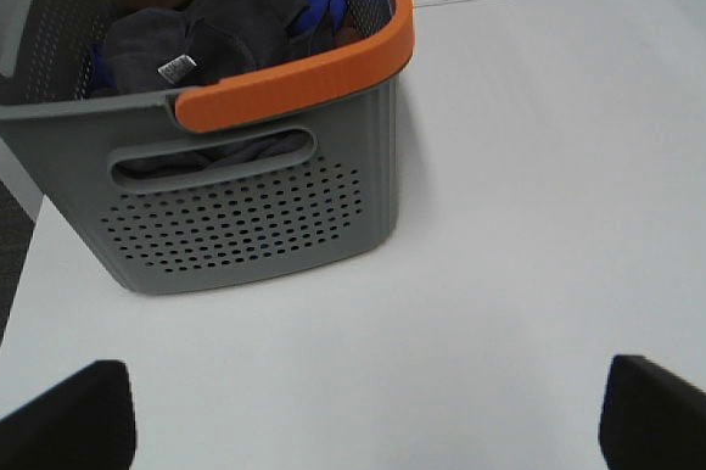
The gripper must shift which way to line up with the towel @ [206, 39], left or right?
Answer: left
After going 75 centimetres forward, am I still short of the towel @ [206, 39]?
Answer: no
